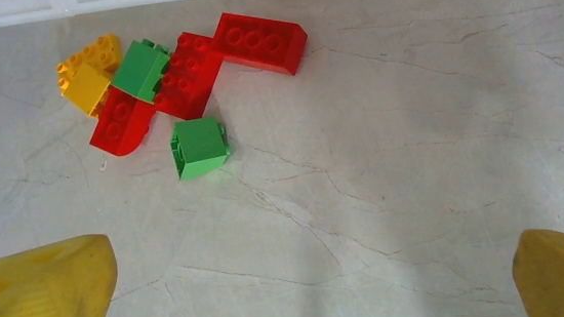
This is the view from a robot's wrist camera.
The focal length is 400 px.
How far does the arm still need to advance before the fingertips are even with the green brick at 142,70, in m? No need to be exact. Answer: 0.21 m
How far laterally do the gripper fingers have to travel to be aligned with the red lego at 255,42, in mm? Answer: 38 mm to the left
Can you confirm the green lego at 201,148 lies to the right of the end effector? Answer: No
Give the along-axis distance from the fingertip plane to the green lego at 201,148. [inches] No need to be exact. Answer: 6 in
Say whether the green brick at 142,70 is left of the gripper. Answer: Yes
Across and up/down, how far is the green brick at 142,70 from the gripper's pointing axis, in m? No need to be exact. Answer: 0.12 m to the left / 0.04 m down
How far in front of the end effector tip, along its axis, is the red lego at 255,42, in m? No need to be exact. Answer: 0.20 m
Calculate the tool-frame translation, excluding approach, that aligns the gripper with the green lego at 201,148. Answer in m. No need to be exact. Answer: 0.07 m to the left / 0.07 m down
